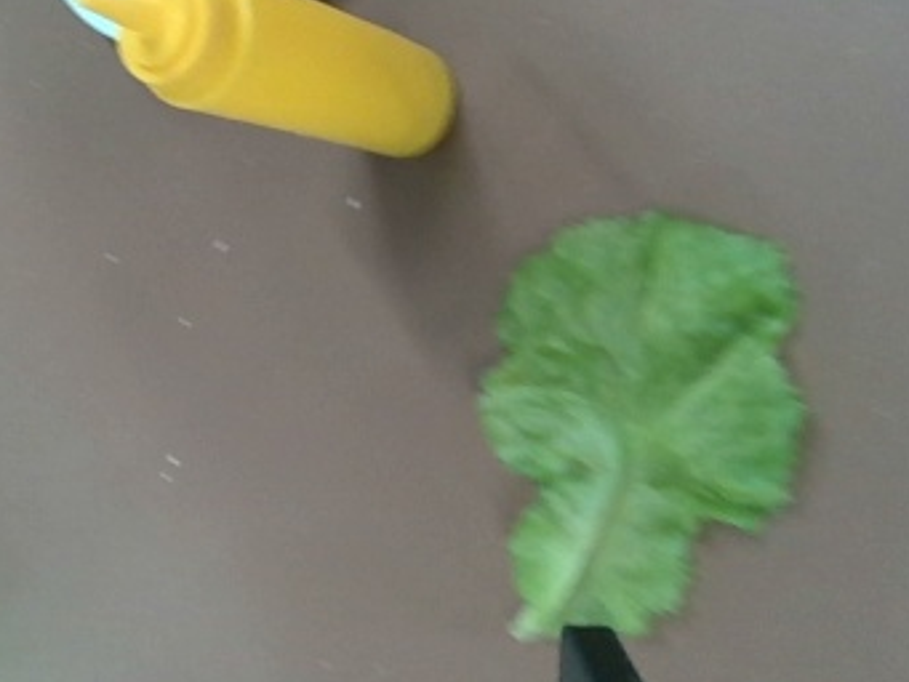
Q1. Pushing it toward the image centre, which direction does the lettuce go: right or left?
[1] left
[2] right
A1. 1

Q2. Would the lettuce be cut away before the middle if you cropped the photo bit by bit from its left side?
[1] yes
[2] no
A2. 2

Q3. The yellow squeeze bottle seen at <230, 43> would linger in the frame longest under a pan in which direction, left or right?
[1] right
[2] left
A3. 2

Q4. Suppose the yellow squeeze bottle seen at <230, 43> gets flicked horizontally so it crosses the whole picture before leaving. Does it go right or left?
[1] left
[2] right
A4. 2

